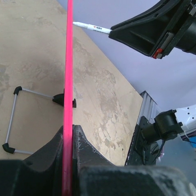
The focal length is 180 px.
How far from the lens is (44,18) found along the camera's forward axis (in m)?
0.63

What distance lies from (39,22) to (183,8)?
488 mm

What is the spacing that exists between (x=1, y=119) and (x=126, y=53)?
65.7 centimetres

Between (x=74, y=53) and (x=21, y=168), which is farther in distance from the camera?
(x=74, y=53)

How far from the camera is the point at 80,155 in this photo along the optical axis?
0.08 metres

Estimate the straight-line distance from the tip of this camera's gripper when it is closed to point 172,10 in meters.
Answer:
0.24

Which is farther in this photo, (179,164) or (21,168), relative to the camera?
(179,164)

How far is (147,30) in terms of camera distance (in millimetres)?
298

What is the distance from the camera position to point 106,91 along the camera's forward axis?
0.68 metres

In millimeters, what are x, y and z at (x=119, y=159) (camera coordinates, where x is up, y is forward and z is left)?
(-187, 537, -63)

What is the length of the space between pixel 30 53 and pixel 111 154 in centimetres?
37.8

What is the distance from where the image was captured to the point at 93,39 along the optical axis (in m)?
0.86

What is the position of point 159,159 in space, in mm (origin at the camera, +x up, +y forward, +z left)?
(-228, 675, -226)

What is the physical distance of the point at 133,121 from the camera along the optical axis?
70.9 centimetres

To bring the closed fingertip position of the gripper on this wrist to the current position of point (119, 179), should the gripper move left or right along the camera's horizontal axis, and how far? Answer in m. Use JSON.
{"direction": "right", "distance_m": 0.026}

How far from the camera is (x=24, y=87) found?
42.0 centimetres

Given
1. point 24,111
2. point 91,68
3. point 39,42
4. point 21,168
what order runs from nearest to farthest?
point 21,168 → point 24,111 → point 39,42 → point 91,68

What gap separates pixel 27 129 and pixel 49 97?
0.12m

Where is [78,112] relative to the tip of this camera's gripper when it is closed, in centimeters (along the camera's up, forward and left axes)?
(-1.6, 36.7, 3.6)

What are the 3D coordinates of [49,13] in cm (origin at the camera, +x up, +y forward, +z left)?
(33.0, 67.1, 19.2)

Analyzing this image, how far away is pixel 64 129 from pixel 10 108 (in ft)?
1.00

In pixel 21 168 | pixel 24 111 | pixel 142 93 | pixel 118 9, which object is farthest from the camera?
pixel 142 93

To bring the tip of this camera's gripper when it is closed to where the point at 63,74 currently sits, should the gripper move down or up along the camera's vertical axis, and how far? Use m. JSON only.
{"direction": "up", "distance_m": 0.103}

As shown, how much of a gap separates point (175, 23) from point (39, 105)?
1.084 ft

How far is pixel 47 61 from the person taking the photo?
1.727 feet

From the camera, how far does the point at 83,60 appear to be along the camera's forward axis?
677mm
